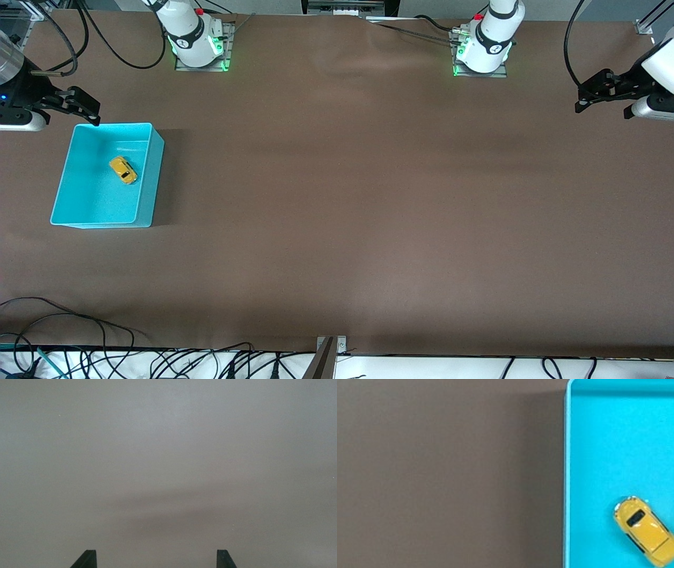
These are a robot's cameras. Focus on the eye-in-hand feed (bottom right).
(1) How wide is the car at (648, 532), for grasping purposes? (Unit: cm) Roughly is fine.
Solution: 4
(2) The car at (648, 532), length end to end? (Unit: cm) Roughly is fine.
Solution: 10
(3) What's the camera depth reading for the car at (648, 532)? (Unit: cm) Roughly is fine.
Solution: 58
